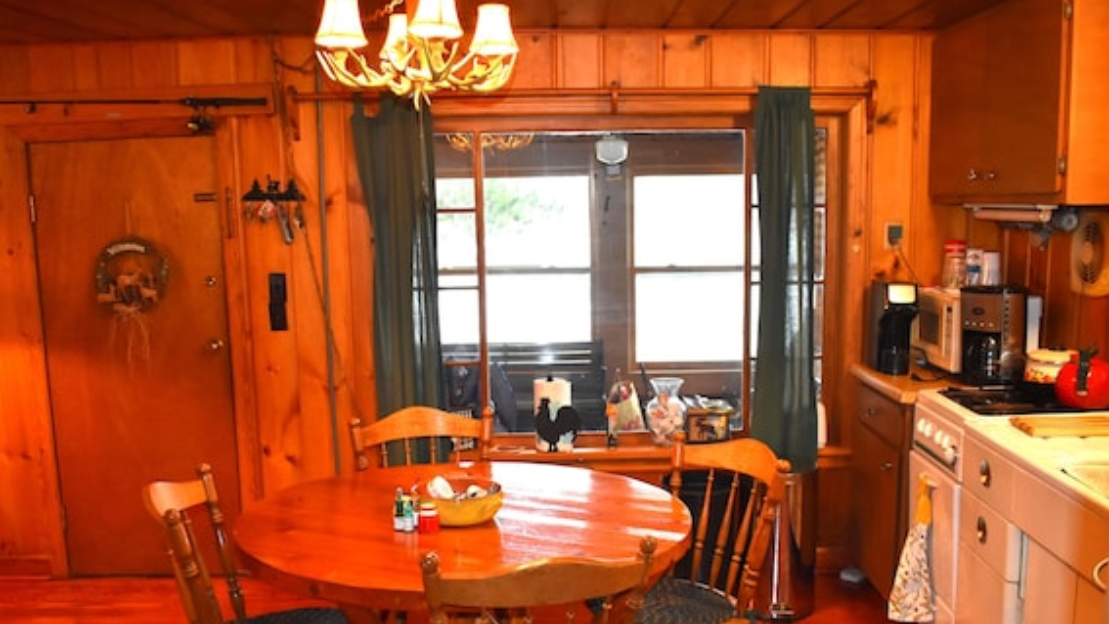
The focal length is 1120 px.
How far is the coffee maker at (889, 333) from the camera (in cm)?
431.2
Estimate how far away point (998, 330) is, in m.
3.822
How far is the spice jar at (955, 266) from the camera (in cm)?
430.1
